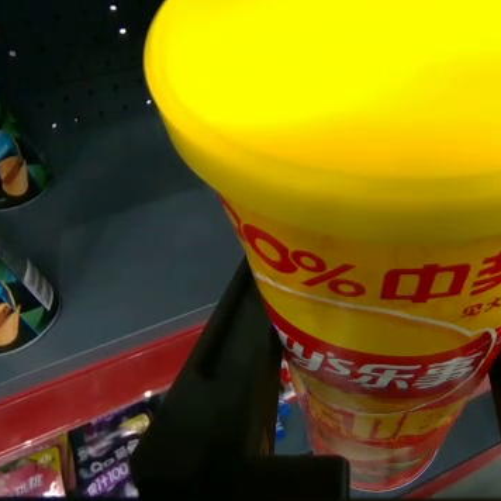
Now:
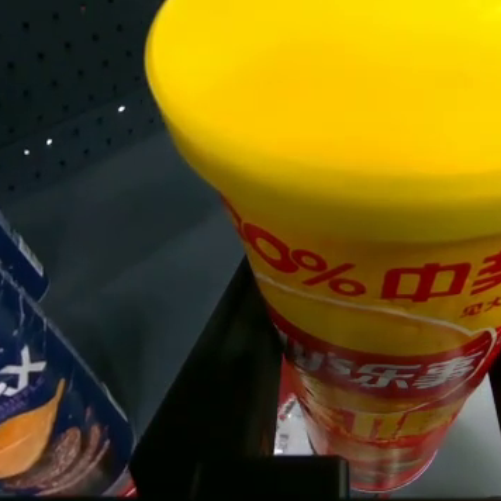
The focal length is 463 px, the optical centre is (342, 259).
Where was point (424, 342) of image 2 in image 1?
on the gripper
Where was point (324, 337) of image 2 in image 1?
on the gripper
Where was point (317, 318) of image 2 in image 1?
on the gripper
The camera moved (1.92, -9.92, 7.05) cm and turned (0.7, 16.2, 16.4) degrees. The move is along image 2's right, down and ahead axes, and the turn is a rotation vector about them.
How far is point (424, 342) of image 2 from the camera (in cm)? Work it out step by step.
Match in image 1: it moves with the camera, so can't triangulate
Estimated depth ≈ 6.9 cm
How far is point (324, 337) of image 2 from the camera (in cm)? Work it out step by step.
Match in image 1: it moves with the camera, so can't triangulate
Estimated depth ≈ 7.3 cm
